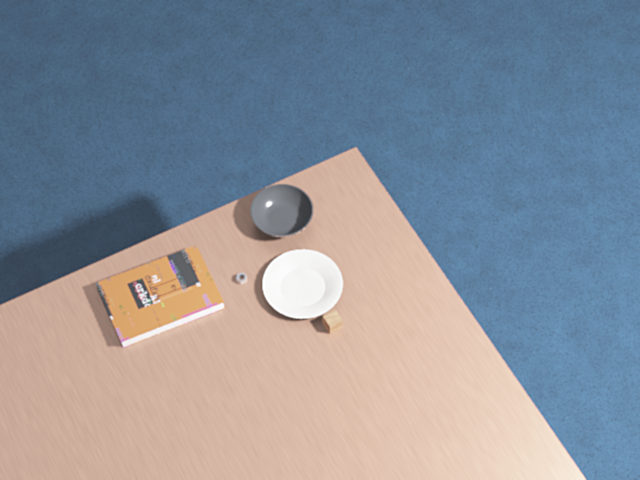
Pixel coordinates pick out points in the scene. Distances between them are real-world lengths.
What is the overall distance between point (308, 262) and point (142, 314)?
34.4 centimetres

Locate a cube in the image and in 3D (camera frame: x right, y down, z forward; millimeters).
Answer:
(332, 321), at (24, 156, 2774)

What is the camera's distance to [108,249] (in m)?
3.625

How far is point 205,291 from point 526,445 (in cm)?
68.2

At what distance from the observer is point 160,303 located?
110.26 inches

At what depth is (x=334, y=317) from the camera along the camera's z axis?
277.9cm

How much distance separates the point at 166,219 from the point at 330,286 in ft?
3.093

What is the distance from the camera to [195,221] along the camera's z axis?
9.615 feet

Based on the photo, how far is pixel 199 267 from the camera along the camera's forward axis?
9.333ft

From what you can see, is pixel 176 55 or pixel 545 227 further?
pixel 176 55

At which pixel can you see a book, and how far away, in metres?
(159, 296), 2.809 metres

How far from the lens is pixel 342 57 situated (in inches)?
155.90

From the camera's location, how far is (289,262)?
2865 millimetres

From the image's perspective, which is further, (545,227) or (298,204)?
(545,227)

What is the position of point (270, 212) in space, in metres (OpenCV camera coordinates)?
(-0.101, -0.056, 2.938)

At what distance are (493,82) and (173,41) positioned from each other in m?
0.886

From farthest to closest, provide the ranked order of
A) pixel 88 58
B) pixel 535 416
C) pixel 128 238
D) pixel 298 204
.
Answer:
1. pixel 88 58
2. pixel 128 238
3. pixel 298 204
4. pixel 535 416

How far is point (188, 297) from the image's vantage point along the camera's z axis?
2.808 metres

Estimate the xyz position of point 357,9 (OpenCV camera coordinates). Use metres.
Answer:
(0.105, -0.646, 4.053)
